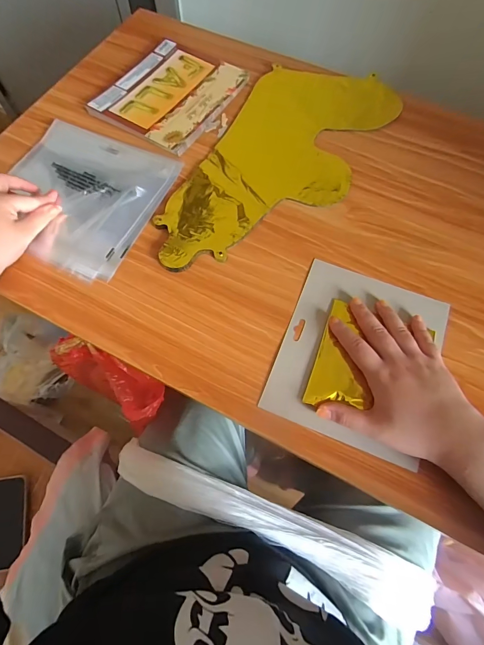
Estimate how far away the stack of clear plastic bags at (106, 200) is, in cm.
44.4
